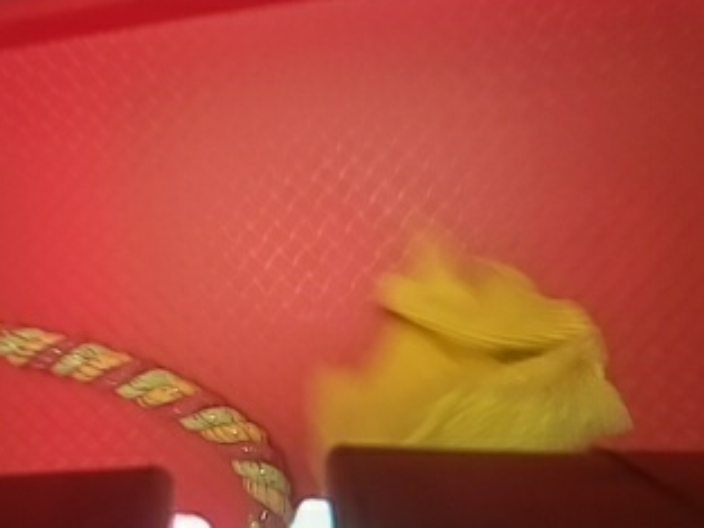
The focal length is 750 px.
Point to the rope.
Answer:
(147, 389)

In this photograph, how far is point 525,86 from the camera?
312 mm

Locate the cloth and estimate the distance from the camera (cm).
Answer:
[482,367], 30.4 cm

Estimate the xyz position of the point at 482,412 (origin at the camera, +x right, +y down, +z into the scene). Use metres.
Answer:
(0.051, 0.058, 0.303)

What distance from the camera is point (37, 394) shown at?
0.30 m

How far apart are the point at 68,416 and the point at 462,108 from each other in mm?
210

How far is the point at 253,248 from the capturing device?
30.8cm

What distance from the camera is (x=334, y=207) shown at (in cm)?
31.0

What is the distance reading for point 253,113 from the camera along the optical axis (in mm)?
311

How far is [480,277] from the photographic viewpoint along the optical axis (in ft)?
1.01

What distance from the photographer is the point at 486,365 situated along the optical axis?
304mm

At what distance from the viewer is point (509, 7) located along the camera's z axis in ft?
1.03

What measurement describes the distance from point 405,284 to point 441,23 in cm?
10.8

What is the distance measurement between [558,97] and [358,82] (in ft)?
0.26

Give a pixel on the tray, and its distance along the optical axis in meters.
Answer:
[212, 151], 0.310 meters

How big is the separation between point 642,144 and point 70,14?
0.796 feet

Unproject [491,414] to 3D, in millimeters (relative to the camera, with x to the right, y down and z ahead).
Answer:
(54, 59, 302)
